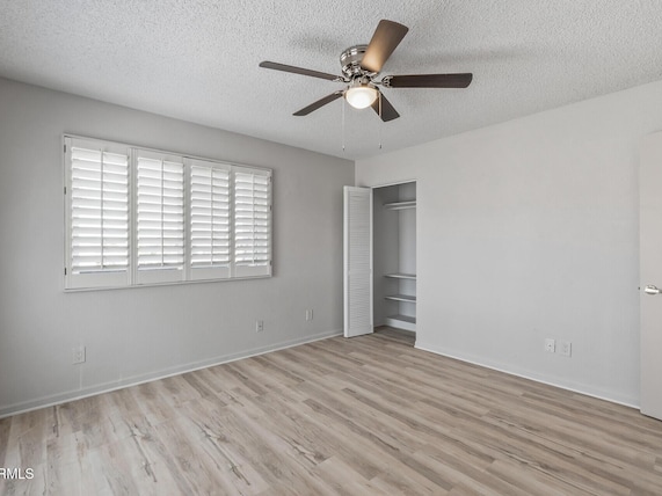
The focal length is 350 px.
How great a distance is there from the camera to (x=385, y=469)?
2.06m

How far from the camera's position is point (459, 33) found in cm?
211

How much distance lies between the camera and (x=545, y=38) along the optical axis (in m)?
2.18

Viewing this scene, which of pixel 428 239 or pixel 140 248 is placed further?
pixel 428 239

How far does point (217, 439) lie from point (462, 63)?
306cm

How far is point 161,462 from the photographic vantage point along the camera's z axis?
2.10 meters

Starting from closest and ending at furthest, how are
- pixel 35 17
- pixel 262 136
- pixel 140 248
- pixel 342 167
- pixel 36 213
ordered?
1. pixel 35 17
2. pixel 36 213
3. pixel 140 248
4. pixel 262 136
5. pixel 342 167

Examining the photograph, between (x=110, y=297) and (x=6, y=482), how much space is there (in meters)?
1.48

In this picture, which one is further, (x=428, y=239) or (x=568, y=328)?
(x=428, y=239)

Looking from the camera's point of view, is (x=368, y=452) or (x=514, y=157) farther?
(x=514, y=157)

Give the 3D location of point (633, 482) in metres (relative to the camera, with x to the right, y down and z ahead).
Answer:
(1.65, 1.28, 1.97)

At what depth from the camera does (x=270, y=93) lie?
9.51 ft

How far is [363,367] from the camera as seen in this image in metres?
3.73

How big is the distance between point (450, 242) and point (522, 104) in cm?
158

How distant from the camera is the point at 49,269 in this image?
2.79 meters

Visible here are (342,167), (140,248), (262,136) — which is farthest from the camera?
(342,167)

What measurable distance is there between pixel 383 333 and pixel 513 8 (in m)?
4.13

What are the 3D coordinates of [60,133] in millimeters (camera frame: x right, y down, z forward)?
(-2219, -938, 2843)

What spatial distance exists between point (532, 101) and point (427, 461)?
3.00 meters

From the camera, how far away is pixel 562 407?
287cm

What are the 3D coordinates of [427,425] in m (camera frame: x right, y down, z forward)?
(0.69, 1.28, 2.56)

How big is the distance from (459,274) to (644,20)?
260cm

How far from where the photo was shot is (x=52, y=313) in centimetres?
281
